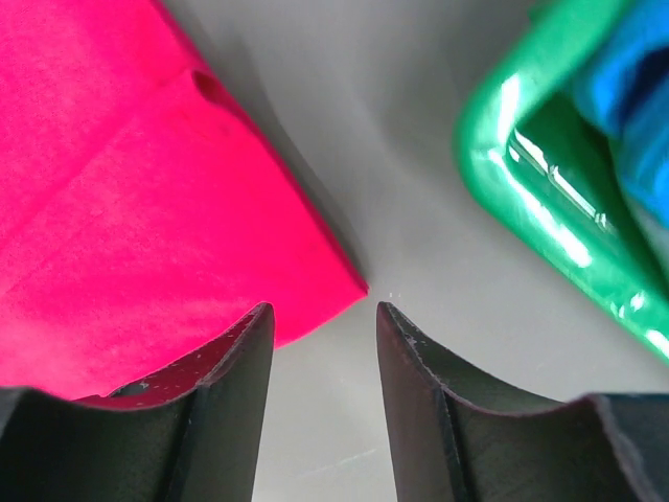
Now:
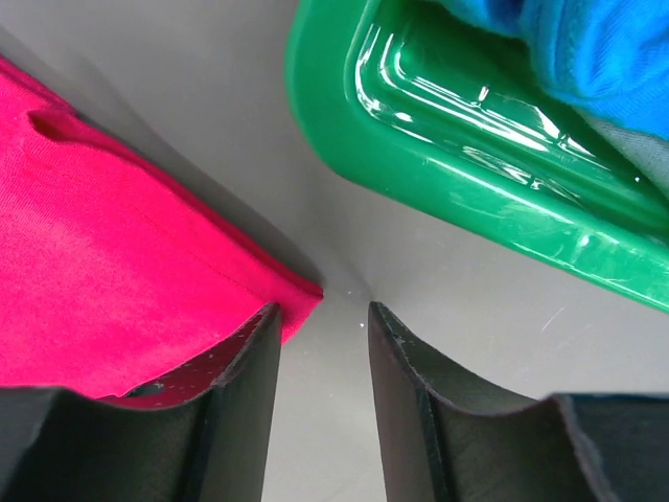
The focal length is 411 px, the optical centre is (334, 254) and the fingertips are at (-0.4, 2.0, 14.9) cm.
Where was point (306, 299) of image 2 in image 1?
[352, 292]
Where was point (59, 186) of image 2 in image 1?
[184, 135]
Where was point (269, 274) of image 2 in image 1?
[331, 262]
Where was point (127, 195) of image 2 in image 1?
[237, 159]
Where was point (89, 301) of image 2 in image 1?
[159, 242]
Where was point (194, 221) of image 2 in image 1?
[286, 197]
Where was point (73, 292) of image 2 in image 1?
[147, 230]
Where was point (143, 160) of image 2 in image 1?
[261, 133]
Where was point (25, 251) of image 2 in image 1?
[122, 181]
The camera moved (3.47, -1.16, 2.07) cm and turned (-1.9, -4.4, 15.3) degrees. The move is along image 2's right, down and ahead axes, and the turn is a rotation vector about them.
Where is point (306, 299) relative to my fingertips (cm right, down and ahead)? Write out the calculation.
Match in image 1: (352, 292)
Lens distortion: small
Without the rotation = (352, 292) rotated by (1.9, 4.4, -15.3) degrees = (391, 268)
Disparity in x = 391 − 306 = 85 px
Pixels from centre = 391 − 334 = 57 px
Depth = (focal length × move right − pixels from centre × move ahead) / disparity = (411 × 3.47 − 57 × 2.07) / 85 = (1426.17 − 117.99) / 85 = 1308.18 / 85 = 15.4 cm
Right of the camera = (x − centre x) × depth / focal length = (306 − 334) × 15.4 / 411 = -1.0 cm
Down from the camera = (y − centre y) × depth / focal length = (299 − 254) × 15.4 / 411 = 1.7 cm
Offset = (right, down, depth) − fingertips = (-1.0, 1.7, 15.4) − (-0.4, 2.0, 14.9) = (-0.6, -0.3, 0.5) cm
Between the fingers? maybe
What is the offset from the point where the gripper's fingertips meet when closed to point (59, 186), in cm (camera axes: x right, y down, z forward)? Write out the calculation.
Match in image 1: (184, 135)
Lens distortion: small
Without the rotation = (184, 135) rotated by (1.9, 4.4, -15.3) degrees = (190, 163)
Disparity in x = 190 − 59 = 131 px
Pixels from centre = 190 − 334 = -144 px
Depth = (focal length × move right − pixels from centre × move ahead) / disparity = (411 × 3.47 − (-144) × 2.07) / 131 = (1426.17 − (-298.08)) / 131 = 1724.25 / 131 = 13.2 cm
Right of the camera ≈ -9.0 cm
Down from the camera ≈ -2.2 cm
Offset = (right, down, depth) − fingertips = (-9.0, -2.2, 13.2) − (-0.4, 2.0, 14.9) = (-8.6, -4.2, -1.7) cm
Between the fingers? no
